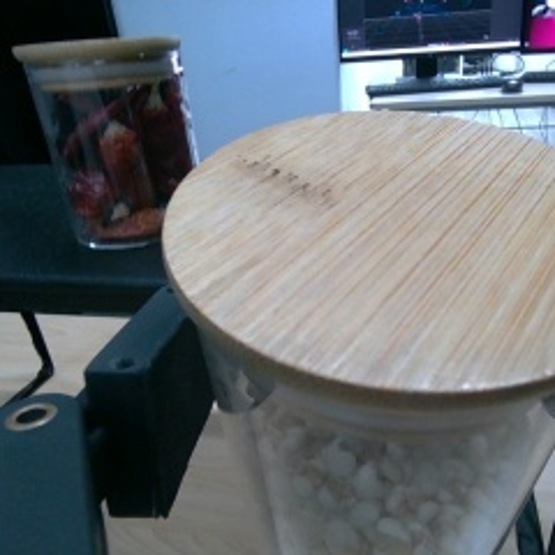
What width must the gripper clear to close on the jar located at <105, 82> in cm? That'd be about 5 cm.
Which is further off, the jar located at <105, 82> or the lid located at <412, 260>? The jar is more distant.
